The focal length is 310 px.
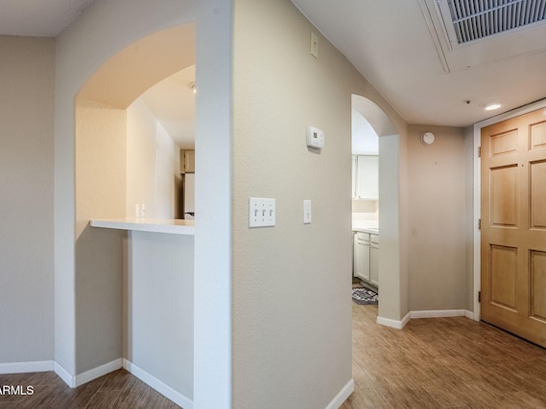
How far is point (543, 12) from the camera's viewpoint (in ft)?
4.71

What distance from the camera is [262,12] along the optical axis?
1239 millimetres

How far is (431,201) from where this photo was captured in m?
3.31

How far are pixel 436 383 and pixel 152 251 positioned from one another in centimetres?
205

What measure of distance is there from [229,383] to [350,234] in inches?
45.7

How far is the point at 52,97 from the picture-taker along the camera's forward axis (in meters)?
2.14

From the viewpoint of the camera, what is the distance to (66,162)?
6.59 ft

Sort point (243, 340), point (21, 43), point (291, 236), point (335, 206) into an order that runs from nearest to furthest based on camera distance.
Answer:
point (243, 340), point (291, 236), point (335, 206), point (21, 43)

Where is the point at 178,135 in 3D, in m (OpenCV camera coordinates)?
(-1.34, -0.99, 4.45)

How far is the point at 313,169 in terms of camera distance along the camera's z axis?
1.57m

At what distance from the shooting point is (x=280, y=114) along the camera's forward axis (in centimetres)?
133

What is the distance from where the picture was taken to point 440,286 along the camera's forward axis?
3329mm

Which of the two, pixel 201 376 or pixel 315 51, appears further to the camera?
pixel 315 51

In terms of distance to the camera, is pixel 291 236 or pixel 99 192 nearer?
pixel 291 236

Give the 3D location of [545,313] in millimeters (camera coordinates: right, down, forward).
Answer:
(2228, 894, 2570)

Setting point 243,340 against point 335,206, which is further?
point 335,206

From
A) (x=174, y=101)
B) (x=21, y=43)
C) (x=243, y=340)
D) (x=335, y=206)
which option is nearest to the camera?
(x=243, y=340)

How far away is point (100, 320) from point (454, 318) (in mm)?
3313

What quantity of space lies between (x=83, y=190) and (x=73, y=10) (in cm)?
107

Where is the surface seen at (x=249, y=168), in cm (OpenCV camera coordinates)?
(-9, -14, 116)

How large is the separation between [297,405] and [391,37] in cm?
190

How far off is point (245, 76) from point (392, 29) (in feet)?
3.02

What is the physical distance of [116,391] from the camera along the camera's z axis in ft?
6.28
